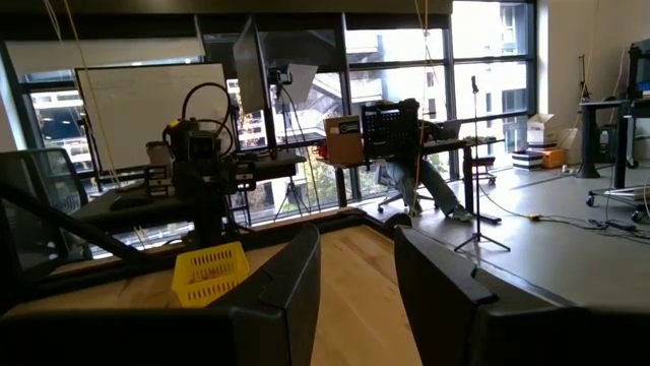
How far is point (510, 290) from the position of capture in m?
0.07

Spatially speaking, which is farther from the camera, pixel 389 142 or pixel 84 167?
pixel 84 167

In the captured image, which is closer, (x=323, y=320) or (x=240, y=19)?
(x=323, y=320)

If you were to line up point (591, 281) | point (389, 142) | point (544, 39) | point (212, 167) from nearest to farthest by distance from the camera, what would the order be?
point (212, 167) < point (591, 281) < point (389, 142) < point (544, 39)

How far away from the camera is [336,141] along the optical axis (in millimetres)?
2551

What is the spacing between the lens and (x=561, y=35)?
4376 mm

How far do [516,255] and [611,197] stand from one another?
1506mm

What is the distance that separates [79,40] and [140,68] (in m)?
0.78

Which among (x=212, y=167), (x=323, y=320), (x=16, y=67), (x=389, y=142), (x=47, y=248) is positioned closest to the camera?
(x=323, y=320)

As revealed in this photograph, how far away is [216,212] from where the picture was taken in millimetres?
709

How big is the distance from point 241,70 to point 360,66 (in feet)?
8.90

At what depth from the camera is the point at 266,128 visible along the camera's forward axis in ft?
4.85

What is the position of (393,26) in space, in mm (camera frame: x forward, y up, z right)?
(3926, 1871, 740)

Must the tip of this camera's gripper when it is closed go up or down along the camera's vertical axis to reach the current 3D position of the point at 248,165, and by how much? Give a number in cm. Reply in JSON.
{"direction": "up", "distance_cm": 5.2}

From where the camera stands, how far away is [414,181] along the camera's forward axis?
10.754ft

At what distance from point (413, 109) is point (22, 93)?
3561mm

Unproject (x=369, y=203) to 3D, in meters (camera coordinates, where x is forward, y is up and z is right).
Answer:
(3.951, -0.245, 0.448)

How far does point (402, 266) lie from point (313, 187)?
369.3cm

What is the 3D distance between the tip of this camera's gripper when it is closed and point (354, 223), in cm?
74.2

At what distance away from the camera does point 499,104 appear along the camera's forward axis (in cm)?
459.0

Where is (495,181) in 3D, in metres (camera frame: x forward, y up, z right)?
(4.511, 0.026, 2.246)

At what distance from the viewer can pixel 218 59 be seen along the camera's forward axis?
3.48 meters

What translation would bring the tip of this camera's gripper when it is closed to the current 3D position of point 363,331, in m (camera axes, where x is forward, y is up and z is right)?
(0.314, -0.173, 0.030)

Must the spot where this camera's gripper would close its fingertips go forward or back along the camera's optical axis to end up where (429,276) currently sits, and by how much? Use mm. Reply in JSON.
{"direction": "back", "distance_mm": 32}

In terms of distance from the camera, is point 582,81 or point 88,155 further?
point 582,81

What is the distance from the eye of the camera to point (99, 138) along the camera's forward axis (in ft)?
9.40

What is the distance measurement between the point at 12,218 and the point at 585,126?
16.393 ft
